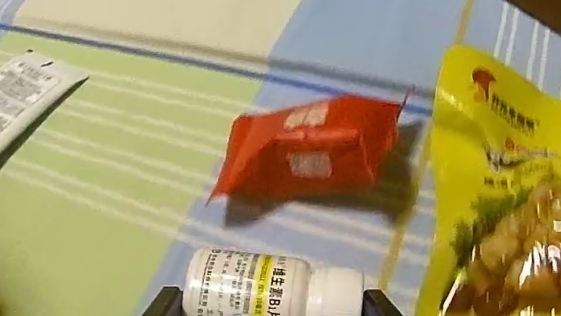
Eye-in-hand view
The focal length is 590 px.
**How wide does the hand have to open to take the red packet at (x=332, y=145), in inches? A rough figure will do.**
1

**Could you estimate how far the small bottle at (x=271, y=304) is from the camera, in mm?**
133

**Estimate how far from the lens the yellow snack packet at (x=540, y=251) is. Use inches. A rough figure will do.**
6

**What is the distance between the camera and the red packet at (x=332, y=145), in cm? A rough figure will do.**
17

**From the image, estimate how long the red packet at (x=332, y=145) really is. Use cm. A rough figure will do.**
6

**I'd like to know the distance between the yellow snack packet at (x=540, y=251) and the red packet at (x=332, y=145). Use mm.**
69

